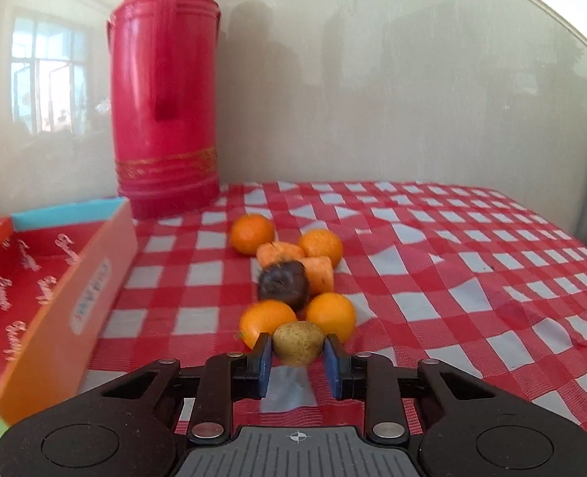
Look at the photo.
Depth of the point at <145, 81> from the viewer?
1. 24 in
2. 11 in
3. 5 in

2. 11 in

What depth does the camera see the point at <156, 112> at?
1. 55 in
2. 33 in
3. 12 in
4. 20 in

3. 12 in

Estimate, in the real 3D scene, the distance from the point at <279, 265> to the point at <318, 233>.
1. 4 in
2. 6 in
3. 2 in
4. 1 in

3. 2 in

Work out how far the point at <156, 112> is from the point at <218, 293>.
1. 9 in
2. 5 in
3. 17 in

1. 9 in

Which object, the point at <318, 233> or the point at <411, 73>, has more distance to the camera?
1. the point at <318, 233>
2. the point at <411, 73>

2. the point at <411, 73>

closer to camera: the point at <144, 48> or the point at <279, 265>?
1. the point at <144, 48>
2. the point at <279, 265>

2. the point at <279, 265>

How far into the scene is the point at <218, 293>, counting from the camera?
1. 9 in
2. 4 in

1. 9 in

